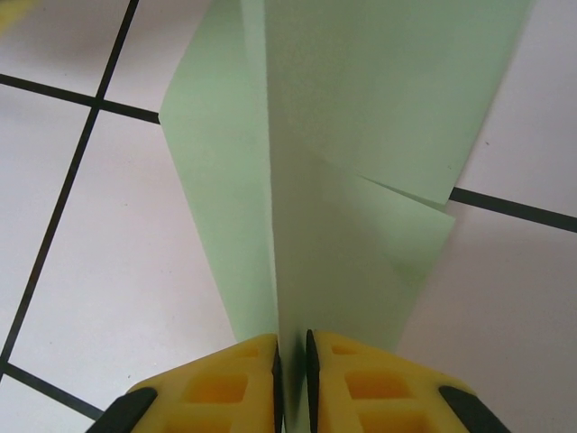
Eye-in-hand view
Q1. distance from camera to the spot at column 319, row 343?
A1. 8.1 centimetres

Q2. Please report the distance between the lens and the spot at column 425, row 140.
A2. 10.2 centimetres

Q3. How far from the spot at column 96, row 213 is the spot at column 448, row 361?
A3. 12.2 centimetres

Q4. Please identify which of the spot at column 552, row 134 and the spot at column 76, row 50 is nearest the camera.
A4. the spot at column 552, row 134

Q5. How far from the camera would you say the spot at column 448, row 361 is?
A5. 9.6 centimetres

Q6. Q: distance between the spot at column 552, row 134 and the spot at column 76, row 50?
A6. 16.6 centimetres

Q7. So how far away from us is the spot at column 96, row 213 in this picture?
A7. 12.5 centimetres

